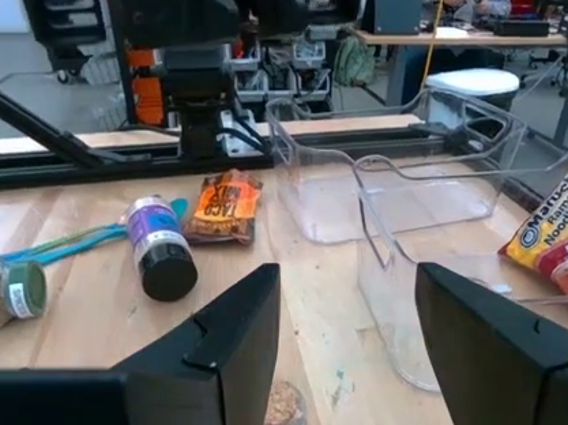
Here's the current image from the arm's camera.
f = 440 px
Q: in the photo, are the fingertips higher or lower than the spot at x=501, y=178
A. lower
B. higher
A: A
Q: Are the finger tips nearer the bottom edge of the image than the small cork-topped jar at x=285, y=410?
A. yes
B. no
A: B
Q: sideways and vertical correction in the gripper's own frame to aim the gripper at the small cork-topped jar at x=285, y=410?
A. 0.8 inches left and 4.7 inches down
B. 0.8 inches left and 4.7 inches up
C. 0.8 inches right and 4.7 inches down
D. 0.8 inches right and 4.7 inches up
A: A
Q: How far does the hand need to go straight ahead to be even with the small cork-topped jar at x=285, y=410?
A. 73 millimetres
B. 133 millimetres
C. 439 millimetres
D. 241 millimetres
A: A
